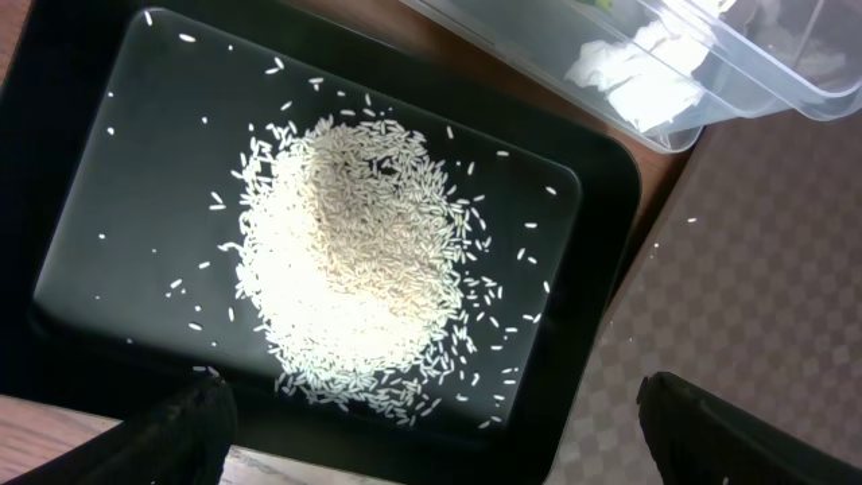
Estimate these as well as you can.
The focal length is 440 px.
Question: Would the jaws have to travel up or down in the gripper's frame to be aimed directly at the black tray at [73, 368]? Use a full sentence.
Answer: In the gripper's frame, the vertical direction toward the black tray at [73, 368] is down.

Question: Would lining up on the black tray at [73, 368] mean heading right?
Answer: no

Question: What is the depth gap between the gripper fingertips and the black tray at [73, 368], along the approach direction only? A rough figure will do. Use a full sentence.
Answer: The approach-axis offset between the TCP and the black tray at [73, 368] is 8cm.

